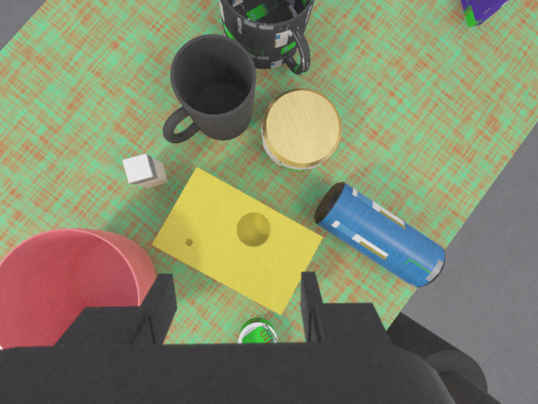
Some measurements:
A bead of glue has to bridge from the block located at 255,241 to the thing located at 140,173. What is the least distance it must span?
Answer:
approx. 3.1 cm
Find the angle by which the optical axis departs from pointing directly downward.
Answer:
approx. 4 deg
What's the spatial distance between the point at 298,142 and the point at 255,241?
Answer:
approx. 11.2 cm
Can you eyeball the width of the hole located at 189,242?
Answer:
approx. 0.7 cm
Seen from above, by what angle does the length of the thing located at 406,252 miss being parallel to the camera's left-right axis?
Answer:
approx. 33 deg
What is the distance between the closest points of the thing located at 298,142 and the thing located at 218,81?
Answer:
approx. 1.3 cm
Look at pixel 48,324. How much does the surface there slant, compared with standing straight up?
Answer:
approx. 10 deg
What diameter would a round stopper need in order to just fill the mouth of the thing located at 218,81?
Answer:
approx. 6.7 cm
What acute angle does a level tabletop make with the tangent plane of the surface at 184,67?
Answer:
approx. 89 deg
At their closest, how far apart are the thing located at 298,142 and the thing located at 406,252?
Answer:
approx. 2.7 cm
